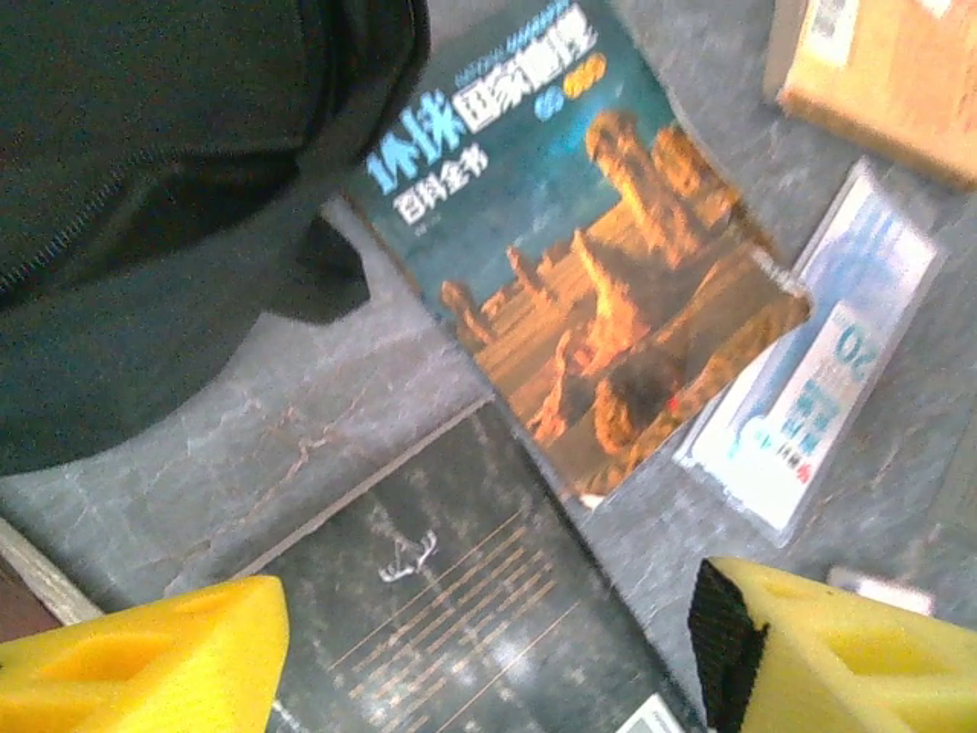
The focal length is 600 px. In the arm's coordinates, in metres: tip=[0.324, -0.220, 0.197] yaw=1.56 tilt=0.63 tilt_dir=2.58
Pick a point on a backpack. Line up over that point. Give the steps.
Backpack: pixel (263, 90)
Going straight down, the gripper lands at: (348, 476)
Offset right in the image ≈ -0.038 m
Offset up in the image ≈ 0.167 m
Image right, in the arm's axes = (cos(yaw), sin(yaw)) = (cos(1.56), sin(1.56)) = (0.011, 1.000)
Image up, in the arm's axes = (-sin(yaw), cos(yaw)) = (-1.000, 0.011)
Move = offset right × image right + offset up × image up = -0.038 × (0.011, 1.000) + 0.167 × (-1.000, 0.011) = (-0.167, -0.036) m
Target = tip + move = (0.324, -0.220) + (-0.167, -0.036) = (0.157, -0.256) m
Distance to move = √((-0.167)² + (-0.036)²) = 0.171 m
Lined up to begin with (within 0.02 m)? 0.171 ≥ 0.02, so no
